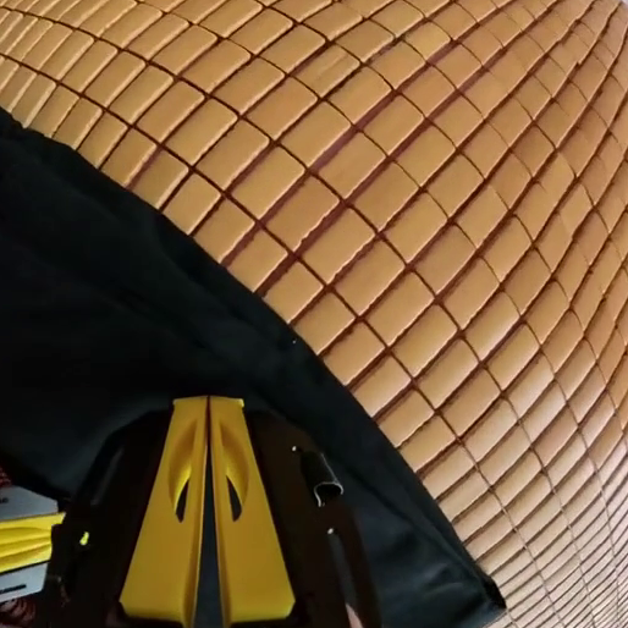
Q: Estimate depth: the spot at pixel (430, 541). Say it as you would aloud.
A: one hundred seventy-five millimetres
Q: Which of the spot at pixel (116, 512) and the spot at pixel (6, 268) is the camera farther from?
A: the spot at pixel (6, 268)
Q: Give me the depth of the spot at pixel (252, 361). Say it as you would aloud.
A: one hundred sixty-one millimetres
